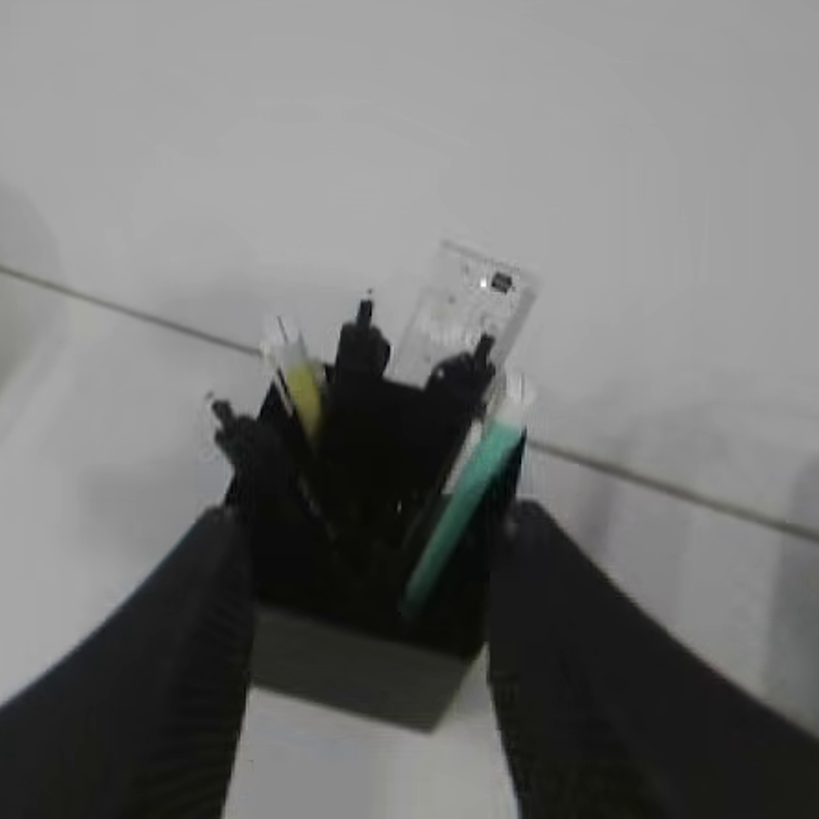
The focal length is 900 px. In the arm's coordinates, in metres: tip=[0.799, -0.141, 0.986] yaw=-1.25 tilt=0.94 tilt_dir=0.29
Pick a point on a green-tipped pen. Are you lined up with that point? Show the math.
Green-tipped pen: pixel (453, 507)
Going straight down, the gripper lands at: (330, 727)
Offset right in the picture ≈ 0.033 m
Offset up in the picture ≈ 0.050 m
Picture right, in the arm's axes = (cos(yaw), sin(yaw)) = (cos(-1.25), sin(-1.25)) = (0.315, -0.949)
Picture up, in the arm's axes = (-sin(yaw), cos(yaw)) = (0.949, 0.315)
Move = offset right * picture right + offset up * picture up = 0.033 * (0.315, -0.949) + 0.050 * (0.949, 0.315) = (0.058, -0.016) m
Target = tip + move = (0.799, -0.141) + (0.058, -0.016) = (0.857, -0.157) m
Distance to move = sqrt(0.058^2 + (-0.016)^2) = 0.060 m
Lined up (within 0.02 m)? 0.060 >= 0.02, so no
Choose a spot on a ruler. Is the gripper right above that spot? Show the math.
Ruler: pixel (470, 309)
Going straight down, the gripper lands at: (330, 727)
Offset right in the picture ≈ 0.035 m
Offset up in the picture ≈ 0.090 m
Picture right, in the arm's axes = (cos(yaw), sin(yaw)) = (cos(-1.25), sin(-1.25)) = (0.315, -0.949)
Picture up, in the arm's axes = (-sin(yaw), cos(yaw)) = (0.949, 0.315)
Move = offset right * picture right + offset up * picture up = 0.035 * (0.315, -0.949) + 0.090 * (0.949, 0.315) = (0.096, -0.005) m
Target = tip + move = (0.799, -0.141) + (0.096, -0.005) = (0.895, -0.146) m
Distance to move = sqrt(0.096^2 + (-0.005)^2) = 0.096 m
Lined up (within 0.02 m)? 0.096 >= 0.02, so no
